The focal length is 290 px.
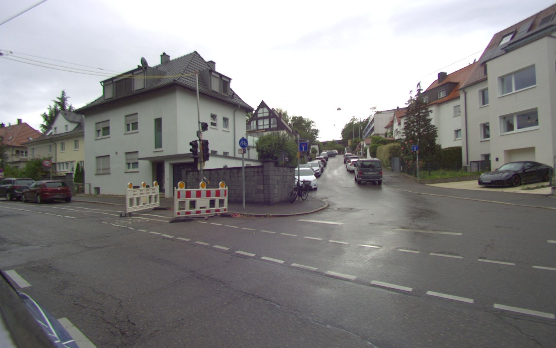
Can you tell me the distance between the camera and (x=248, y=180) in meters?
13.4

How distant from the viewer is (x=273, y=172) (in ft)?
42.5

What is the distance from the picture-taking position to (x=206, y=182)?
15202mm

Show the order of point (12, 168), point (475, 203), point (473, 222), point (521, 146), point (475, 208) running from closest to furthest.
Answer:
point (473, 222) < point (475, 208) < point (475, 203) < point (521, 146) < point (12, 168)

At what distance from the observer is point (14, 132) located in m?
54.0

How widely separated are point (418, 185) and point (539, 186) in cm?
660

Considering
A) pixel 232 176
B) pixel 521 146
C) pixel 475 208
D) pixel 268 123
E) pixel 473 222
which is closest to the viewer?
pixel 473 222

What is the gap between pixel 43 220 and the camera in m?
10.9

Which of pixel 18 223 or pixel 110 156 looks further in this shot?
pixel 110 156

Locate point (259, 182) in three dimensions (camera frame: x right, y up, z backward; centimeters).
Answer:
(-62, -42, -1307)

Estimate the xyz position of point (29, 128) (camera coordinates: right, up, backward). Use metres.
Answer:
(-46.12, 8.08, -54.49)

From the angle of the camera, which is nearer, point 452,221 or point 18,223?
point 452,221

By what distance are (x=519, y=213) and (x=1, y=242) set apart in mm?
14235

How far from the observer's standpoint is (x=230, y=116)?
25.0 metres

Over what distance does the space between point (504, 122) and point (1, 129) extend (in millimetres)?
80851

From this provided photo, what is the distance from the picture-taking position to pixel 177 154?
65.6 ft

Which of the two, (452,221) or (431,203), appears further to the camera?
(431,203)

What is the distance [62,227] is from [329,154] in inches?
2850

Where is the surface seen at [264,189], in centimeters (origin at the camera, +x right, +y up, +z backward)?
(-40, -70, -1284)

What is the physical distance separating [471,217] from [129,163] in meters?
22.7

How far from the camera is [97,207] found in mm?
16150

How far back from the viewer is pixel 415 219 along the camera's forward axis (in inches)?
332

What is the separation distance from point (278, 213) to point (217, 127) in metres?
14.7
